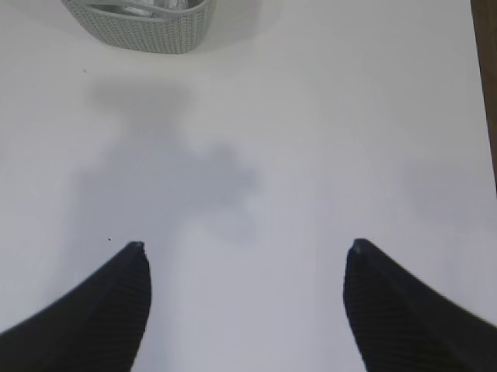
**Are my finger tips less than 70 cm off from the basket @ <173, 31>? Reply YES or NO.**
YES

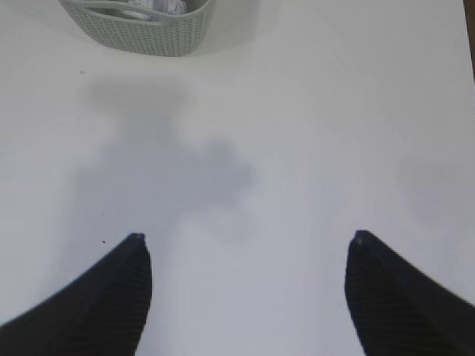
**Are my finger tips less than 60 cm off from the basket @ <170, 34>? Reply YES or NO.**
YES

